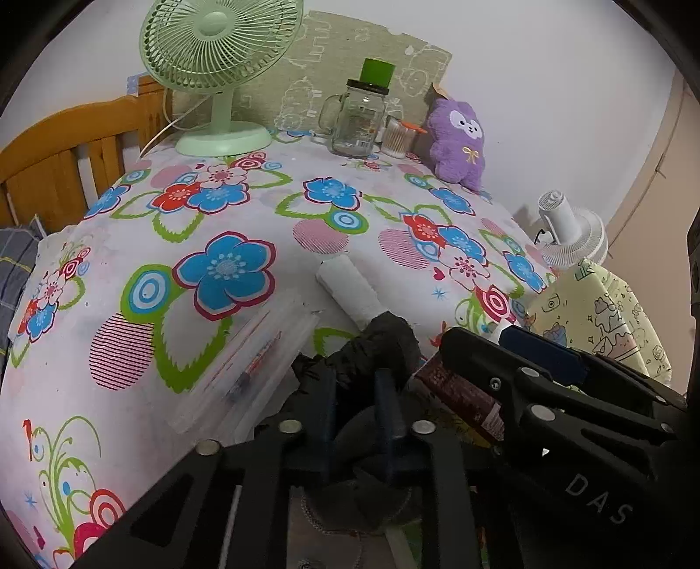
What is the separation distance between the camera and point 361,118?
0.361m

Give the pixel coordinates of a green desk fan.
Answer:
[219,65]

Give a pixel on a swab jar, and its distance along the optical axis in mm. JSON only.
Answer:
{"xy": [396, 138], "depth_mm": 456}

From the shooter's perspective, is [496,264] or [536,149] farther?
[536,149]

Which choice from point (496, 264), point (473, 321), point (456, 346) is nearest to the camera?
point (456, 346)

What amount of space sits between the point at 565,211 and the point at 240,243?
0.791 meters

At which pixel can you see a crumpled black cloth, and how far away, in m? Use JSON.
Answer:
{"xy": [385, 342], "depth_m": 0.123}

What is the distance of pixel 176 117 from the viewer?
368 mm

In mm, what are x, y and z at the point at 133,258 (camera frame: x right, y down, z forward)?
(-188, -40, 172)

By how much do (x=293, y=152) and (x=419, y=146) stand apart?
31.5 centimetres

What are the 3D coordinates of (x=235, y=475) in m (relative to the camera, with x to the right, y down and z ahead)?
(-0.034, 0.049, 0.060)

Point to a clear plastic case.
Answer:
(250, 372)

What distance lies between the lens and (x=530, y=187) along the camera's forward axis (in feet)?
2.191

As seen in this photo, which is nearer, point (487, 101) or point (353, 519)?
point (353, 519)

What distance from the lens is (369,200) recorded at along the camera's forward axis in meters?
0.318

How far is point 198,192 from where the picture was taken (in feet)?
0.821

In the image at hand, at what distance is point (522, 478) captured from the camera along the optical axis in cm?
4.7

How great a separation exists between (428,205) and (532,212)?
67.7 cm

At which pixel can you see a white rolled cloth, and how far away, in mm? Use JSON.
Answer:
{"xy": [346, 284], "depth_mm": 194}

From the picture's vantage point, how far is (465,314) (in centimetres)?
23.0

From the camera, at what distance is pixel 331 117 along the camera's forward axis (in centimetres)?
46.2

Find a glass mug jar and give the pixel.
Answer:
(359, 118)

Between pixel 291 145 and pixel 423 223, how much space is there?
0.277 meters
